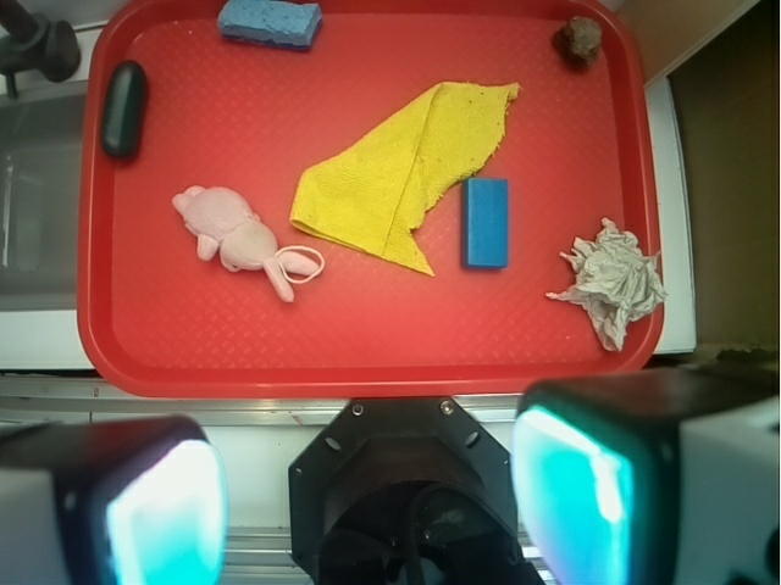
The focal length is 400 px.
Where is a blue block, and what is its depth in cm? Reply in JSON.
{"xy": [485, 221], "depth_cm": 27.4}
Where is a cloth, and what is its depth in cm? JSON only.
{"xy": [403, 170], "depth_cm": 26.8}
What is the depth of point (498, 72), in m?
0.294
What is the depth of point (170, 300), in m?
0.282
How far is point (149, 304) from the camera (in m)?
0.281
